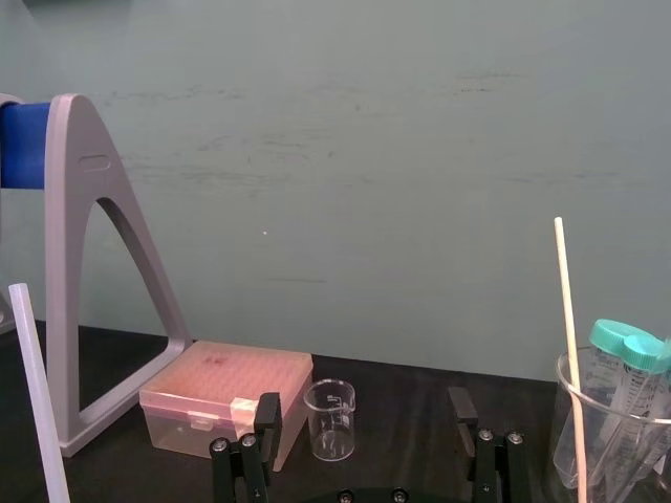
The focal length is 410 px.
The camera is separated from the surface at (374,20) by 23.2 inches.
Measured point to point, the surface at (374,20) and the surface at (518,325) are 20.6 inches apart.
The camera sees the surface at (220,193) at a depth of 29.1 inches.
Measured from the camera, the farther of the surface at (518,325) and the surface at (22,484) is the surface at (518,325).
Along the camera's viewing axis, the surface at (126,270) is 33.2 inches out.
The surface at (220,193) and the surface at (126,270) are 11.2 inches apart.
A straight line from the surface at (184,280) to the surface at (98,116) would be 20.8 inches long.
